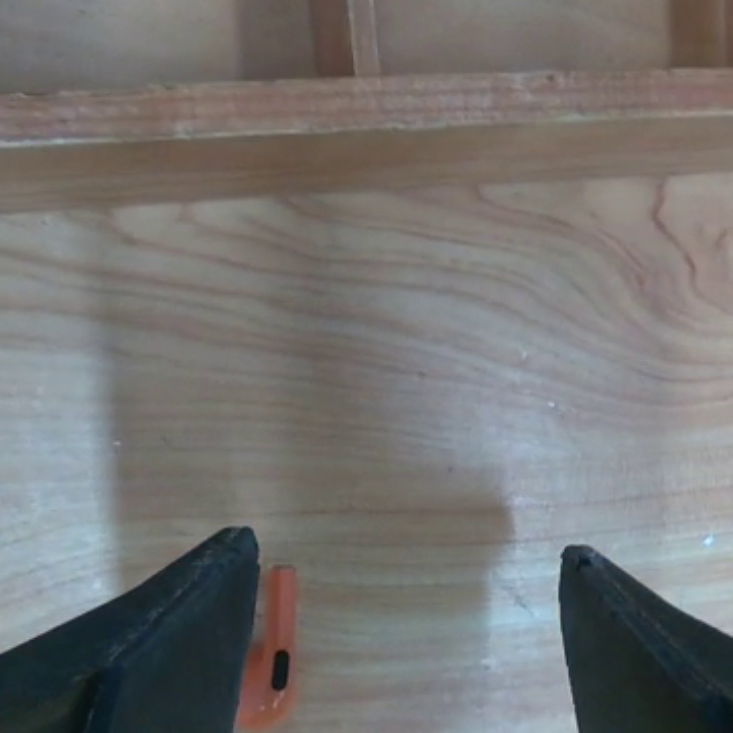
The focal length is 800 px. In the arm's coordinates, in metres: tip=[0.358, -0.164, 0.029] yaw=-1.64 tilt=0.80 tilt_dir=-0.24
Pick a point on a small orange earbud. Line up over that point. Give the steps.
Small orange earbud: pixel (269, 687)
Going straight down, the gripper lands at: (389, 538)
Error right in the image ≈ -0.024 m
Error up in the image ≈ -0.031 m
Image right, in the arm's axes = (cos(yaw), sin(yaw)) = (cos(-1.64), sin(-1.64)) = (-0.069, -0.998)
Image up, in the arm's axes = (-sin(yaw), cos(yaw)) = (0.998, -0.069)
Move = error right · image right + error up · image up = -0.024 · (-0.069, -0.998) + (-0.031) · (0.998, -0.069) = (-0.029, 0.026) m
Target = tip + move = (0.358, -0.164) + (-0.029, 0.026) = (0.329, -0.138) m
Length of the move = √((-0.029)² + 0.026²) = 0.039 m
Lined up before moving (within 0.02 m)? 0.039 ≥ 0.02, so no
